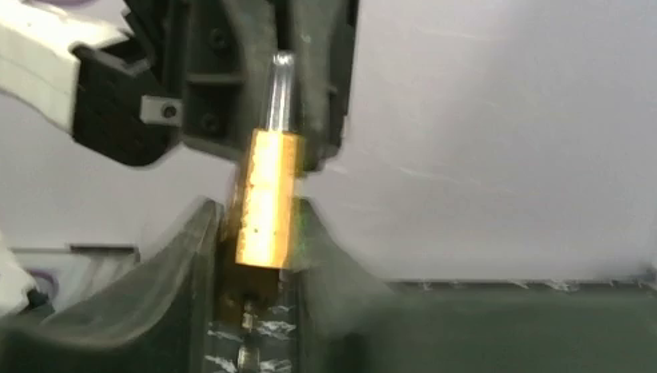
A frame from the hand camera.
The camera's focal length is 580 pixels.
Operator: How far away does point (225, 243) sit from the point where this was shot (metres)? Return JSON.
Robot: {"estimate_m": 0.119}
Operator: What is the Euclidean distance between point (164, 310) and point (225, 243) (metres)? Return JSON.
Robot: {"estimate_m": 0.045}
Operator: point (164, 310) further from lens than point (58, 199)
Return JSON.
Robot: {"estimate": false}
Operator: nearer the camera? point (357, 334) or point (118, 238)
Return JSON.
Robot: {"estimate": "point (357, 334)"}
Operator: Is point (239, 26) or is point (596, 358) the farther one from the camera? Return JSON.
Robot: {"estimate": "point (239, 26)"}
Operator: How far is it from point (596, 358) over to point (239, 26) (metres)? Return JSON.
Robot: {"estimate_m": 0.147}
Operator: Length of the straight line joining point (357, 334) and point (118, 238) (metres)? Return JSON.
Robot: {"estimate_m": 0.837}
